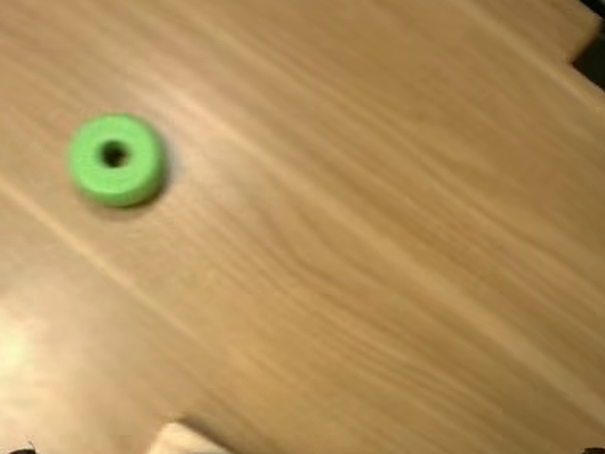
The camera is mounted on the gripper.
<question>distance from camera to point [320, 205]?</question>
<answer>Approx. 346 millimeters</answer>
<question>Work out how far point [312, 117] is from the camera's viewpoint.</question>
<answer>Approx. 362 millimeters</answer>
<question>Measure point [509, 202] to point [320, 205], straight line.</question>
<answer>Approx. 122 millimeters</answer>
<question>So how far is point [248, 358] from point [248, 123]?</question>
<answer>Approx. 142 millimeters</answer>
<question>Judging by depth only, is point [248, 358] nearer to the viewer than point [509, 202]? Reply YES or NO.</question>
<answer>YES</answer>
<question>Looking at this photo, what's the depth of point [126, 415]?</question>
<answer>Approx. 299 millimeters</answer>
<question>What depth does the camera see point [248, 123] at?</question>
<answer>Approx. 355 millimeters</answer>
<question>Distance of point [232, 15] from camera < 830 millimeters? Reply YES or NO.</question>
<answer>YES</answer>
